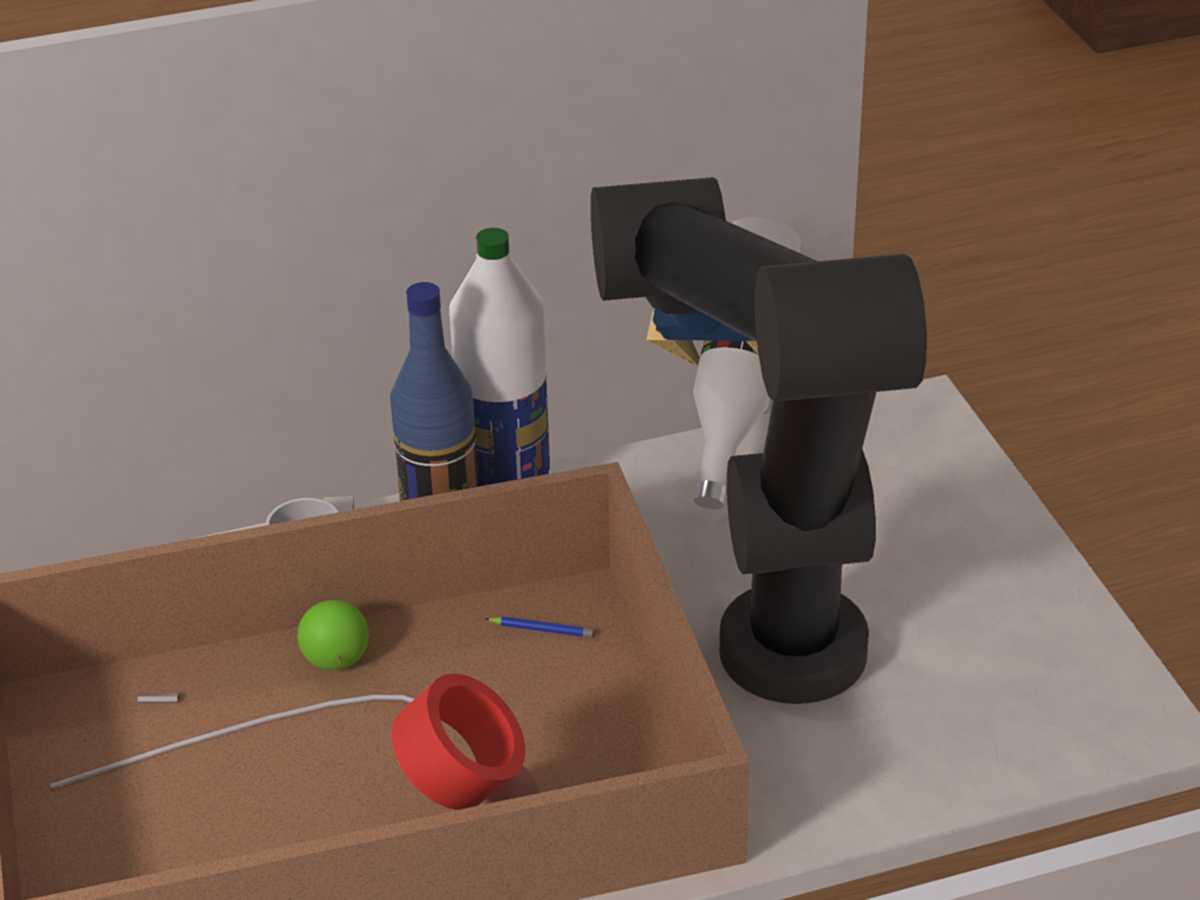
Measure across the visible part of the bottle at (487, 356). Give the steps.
Actual size ~ 8.4 cm
Opposite edges: (454, 359), (544, 353)
Size in the image = sqrt((544 - 454)**2 + (359 - 353)**2) = 90 px
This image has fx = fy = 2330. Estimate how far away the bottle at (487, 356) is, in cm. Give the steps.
Depth = focal length * actual size / size in the image = 2330 * 8.4 / 90 = 217.5 cm
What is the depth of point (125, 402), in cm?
249.4
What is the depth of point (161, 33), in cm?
225.3
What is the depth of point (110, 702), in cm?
209.8
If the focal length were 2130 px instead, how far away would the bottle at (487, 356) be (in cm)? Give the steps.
Depth = focal length * actual size / size in the image = 2130 * 8.4 / 90 = 198.8 cm
